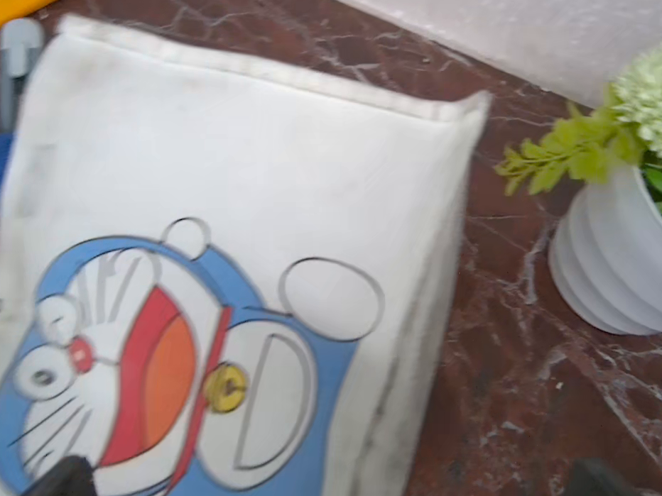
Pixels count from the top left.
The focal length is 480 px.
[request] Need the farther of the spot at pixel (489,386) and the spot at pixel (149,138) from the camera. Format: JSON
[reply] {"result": "spot at pixel (489,386)"}
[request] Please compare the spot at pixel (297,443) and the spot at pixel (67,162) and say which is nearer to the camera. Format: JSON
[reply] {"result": "spot at pixel (297,443)"}
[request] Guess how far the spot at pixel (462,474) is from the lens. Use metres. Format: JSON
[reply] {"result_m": 0.303}
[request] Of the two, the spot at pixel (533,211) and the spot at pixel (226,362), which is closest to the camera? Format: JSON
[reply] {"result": "spot at pixel (226,362)"}
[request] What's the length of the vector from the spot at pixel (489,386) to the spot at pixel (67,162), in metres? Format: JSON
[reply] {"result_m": 0.288}
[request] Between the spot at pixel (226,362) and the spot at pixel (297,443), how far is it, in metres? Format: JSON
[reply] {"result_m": 0.046}
